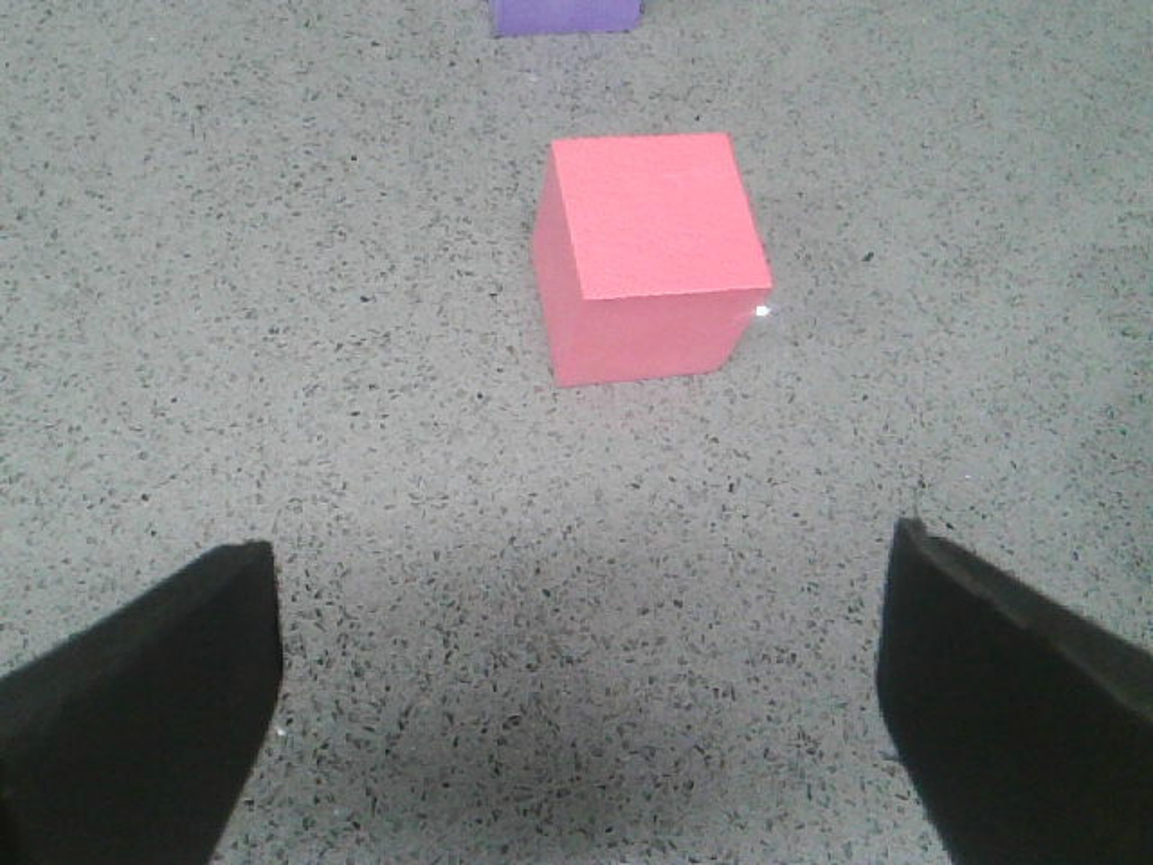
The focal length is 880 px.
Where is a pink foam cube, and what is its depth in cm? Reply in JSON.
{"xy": [654, 278], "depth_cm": 26.0}
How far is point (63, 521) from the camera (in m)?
0.261
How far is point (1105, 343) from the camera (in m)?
0.347
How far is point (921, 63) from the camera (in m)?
0.400
